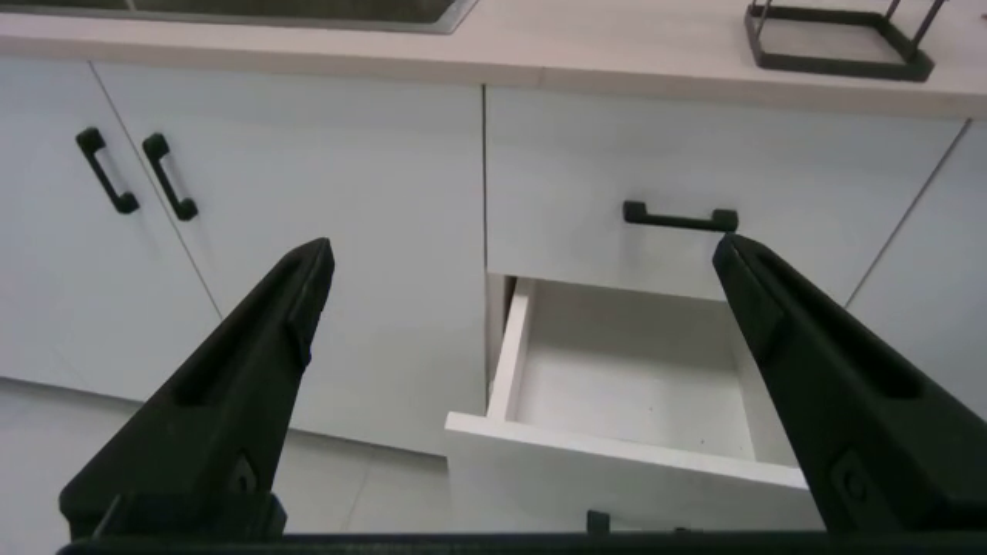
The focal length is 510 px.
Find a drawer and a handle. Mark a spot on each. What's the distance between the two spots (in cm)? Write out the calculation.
Drawer: at (818, 174), depth ≈ 42.0 cm
Handle: at (156, 145), depth ≈ 50.4 cm
Difference across the image ≈ 61.0 cm
Depth difference = 50.4 − 42.0 = 8.4 cm
Straight-line distance = √(difference across the image² + depth difference²) = √(61.0² + 8.4²) = 61.6 cm
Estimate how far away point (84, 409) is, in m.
0.99
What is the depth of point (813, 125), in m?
0.39
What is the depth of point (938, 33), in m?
0.47
